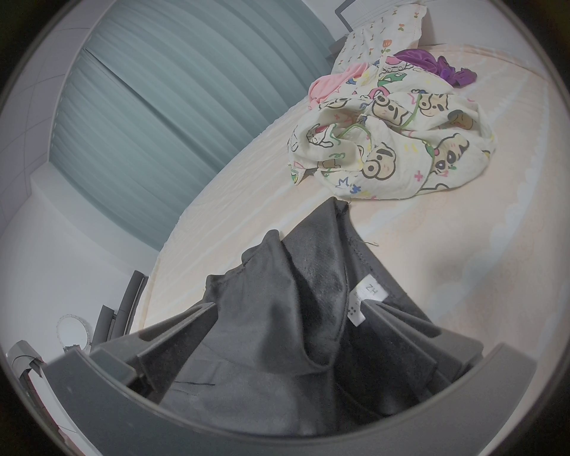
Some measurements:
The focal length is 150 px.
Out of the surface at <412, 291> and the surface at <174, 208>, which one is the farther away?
surface at <174, 208>

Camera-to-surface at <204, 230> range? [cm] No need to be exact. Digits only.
41

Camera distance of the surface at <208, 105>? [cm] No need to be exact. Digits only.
101

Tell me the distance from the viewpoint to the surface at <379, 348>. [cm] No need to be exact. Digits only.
6

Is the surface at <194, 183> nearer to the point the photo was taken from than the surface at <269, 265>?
nope

